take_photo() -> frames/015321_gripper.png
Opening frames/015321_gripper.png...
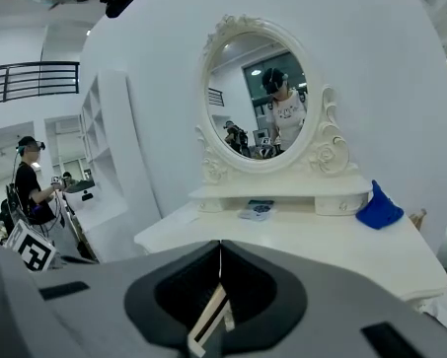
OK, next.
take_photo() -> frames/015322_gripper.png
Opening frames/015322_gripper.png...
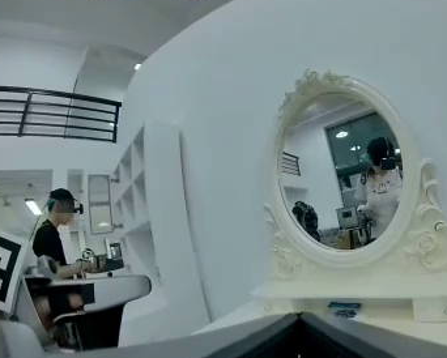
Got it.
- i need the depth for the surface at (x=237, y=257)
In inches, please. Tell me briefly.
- It's 37.6 inches away.
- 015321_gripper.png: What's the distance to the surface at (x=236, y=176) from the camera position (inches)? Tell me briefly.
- The depth is 27.8 inches.
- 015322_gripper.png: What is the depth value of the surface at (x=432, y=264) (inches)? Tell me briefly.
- Looks like 11.6 inches.
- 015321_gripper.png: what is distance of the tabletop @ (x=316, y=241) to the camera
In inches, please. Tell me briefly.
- About 14.2 inches from the camera.
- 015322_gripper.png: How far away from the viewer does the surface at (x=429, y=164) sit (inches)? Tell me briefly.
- Roughly 13.4 inches.
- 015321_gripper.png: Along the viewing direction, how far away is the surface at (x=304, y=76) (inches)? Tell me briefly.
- I'd say 17.4 inches.
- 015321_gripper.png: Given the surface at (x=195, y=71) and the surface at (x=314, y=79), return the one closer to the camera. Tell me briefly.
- That's the surface at (x=314, y=79).
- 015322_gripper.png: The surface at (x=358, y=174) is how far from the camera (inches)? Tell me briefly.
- It's about 21.2 inches away.
